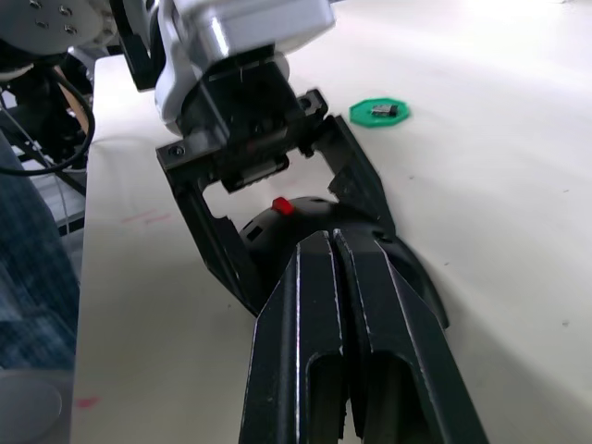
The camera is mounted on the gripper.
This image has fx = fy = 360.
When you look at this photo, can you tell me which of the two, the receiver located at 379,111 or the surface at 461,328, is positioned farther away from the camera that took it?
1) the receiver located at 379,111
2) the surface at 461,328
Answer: 1
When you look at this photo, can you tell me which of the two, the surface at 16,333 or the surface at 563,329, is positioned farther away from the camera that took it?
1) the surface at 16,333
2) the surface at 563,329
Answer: 1
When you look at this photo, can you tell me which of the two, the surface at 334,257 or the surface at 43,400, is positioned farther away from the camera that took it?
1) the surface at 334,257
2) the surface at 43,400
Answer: 2
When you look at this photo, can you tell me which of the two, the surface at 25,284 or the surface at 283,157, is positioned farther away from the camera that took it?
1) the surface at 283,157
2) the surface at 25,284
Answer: 2
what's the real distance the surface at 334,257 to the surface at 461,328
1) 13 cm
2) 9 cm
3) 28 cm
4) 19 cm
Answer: 2
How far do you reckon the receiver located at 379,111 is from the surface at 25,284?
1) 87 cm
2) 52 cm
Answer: 1
